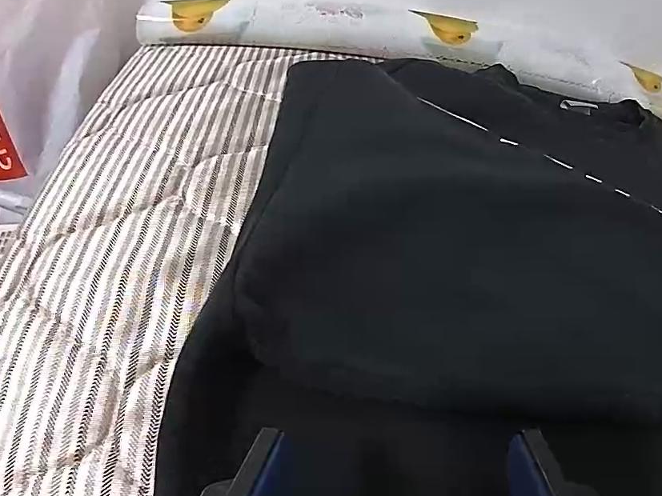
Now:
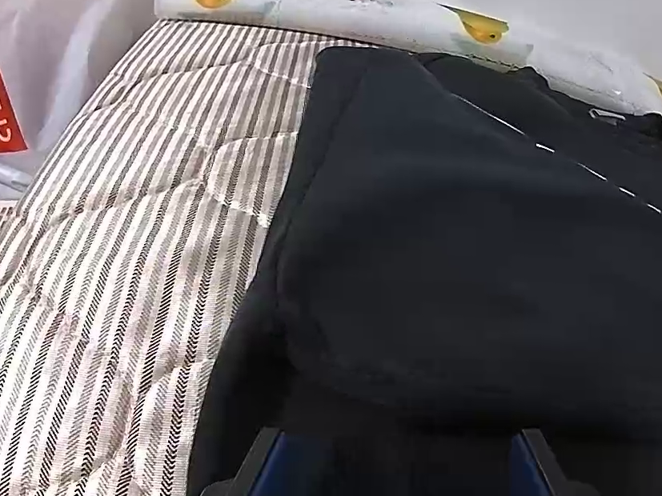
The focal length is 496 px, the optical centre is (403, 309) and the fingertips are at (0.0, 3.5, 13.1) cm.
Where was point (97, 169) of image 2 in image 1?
[87, 191]
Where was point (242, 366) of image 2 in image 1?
[206, 360]
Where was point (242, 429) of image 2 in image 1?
[213, 417]
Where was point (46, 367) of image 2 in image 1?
[44, 369]
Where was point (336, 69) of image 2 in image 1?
[306, 81]
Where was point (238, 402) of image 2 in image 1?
[201, 387]
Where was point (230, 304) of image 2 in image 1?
[204, 306]
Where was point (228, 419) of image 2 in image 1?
[194, 407]
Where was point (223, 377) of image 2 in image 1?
[194, 370]
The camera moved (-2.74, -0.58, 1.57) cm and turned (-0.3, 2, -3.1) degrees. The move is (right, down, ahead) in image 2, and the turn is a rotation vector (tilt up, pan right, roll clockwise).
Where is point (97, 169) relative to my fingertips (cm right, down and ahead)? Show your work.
Match in image 1: (87, 191)
Lens distortion: too large to triangulate
Depth by eye ≈ 22.9 cm
Right of the camera ≈ -17.0 cm
Down from the camera ≈ -7.8 cm
From the fingertips = (right, down, depth) - fingertips = (-17.0, -7.8, 22.9) - (0.0, 3.5, 13.1) = (-17.0, -11.3, 9.8) cm
Would the fingertips close on that exact spot? no
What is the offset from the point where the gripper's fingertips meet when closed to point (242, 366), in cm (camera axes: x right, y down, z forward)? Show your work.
Match in image 1: (206, 360)
Lens distortion: too large to triangulate
Depth by eye ≈ 15.1 cm
Right of the camera ≈ -5.1 cm
Down from the camera ≈ 1.8 cm
From the fingertips = (right, down, depth) - fingertips = (-5.1, 1.8, 15.1) - (0.0, 3.5, 13.1) = (-5.1, -1.7, 2.0) cm
Would the fingertips close on that exact spot? no
